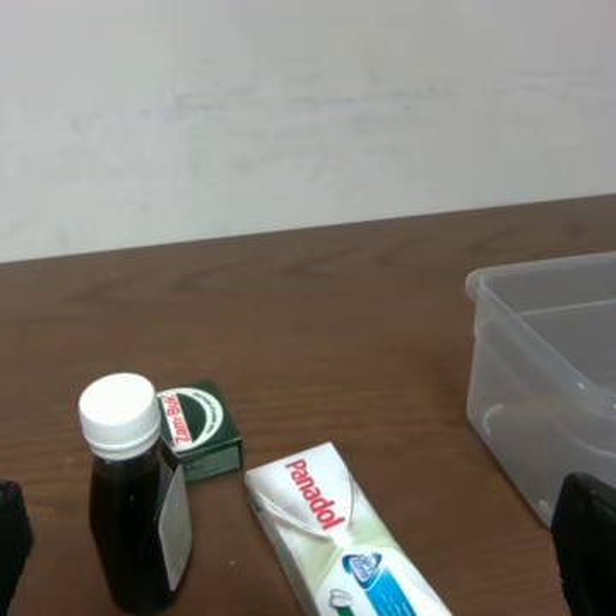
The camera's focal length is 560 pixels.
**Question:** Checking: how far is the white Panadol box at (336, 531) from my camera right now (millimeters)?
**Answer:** 252 mm

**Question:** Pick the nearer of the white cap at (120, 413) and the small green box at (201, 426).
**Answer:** the white cap

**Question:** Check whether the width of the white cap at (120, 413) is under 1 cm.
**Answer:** no

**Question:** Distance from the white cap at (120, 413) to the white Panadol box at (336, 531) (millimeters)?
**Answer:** 115 mm

